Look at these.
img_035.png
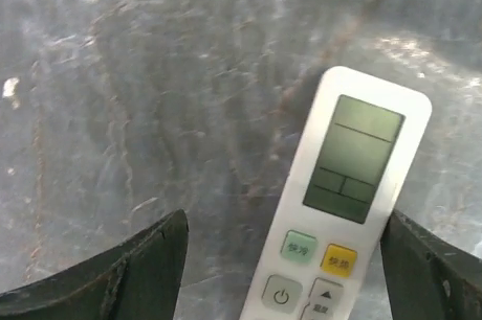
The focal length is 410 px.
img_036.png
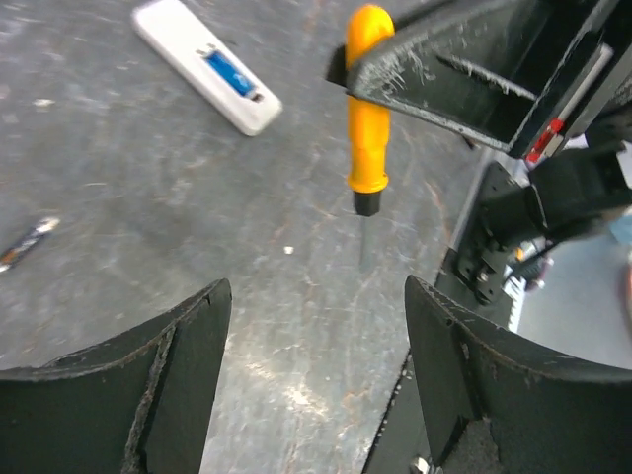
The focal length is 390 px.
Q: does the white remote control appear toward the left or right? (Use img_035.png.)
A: right
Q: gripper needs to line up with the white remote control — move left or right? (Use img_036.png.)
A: left
